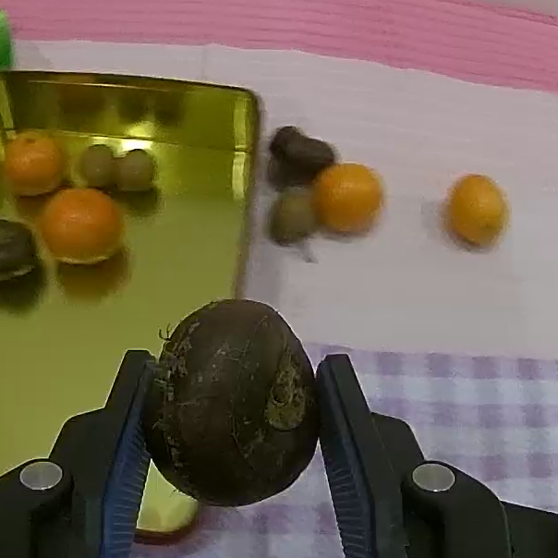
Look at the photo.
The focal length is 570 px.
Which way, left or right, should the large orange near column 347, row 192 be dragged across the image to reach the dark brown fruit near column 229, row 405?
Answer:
Left
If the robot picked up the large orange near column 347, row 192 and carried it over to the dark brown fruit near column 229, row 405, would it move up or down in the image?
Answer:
Down
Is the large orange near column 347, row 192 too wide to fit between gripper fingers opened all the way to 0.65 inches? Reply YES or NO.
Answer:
YES
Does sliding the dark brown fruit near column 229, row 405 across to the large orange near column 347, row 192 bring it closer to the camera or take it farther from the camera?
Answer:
Farther
